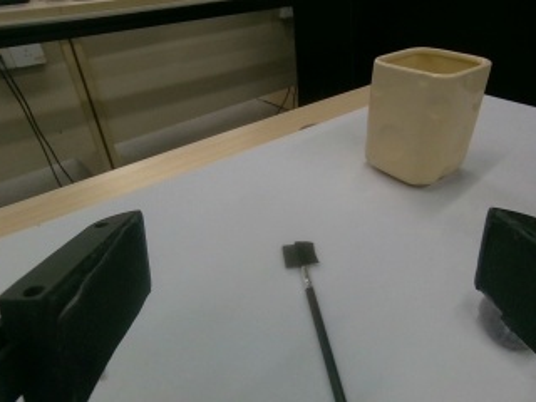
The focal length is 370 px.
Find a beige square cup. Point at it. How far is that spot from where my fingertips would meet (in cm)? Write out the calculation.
Where the fingertips would meet: at (307, 225), depth ≈ 11.4 cm
Beige square cup: at (431, 79), depth ≈ 28.7 cm
Forward = object depth - fingertip depth = 28.7 - 11.4 = 17.3 cm
Right of the fingertips ≈ 11.3 cm
Down from the fingertips ≈ -10.4 cm
Distance = √(forward² + right² + down²) = √(17.3² + 11.3² + (-10.4)²) = 23.1 cm
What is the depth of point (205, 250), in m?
0.288
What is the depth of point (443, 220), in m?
0.310
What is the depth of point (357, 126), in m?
0.463
